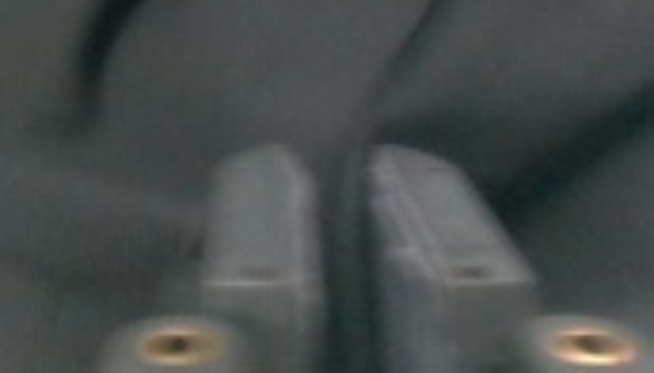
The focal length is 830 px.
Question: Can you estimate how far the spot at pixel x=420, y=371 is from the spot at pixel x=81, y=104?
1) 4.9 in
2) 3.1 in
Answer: 2

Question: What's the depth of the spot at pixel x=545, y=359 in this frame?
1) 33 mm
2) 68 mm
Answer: 2

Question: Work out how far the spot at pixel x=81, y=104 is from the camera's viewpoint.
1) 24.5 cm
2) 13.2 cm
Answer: 2

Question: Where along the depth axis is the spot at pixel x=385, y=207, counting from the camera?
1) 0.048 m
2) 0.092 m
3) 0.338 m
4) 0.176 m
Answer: 2

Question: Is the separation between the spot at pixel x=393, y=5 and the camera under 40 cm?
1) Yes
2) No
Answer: 1

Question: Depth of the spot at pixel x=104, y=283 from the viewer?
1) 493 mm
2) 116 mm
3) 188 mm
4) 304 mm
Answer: 2

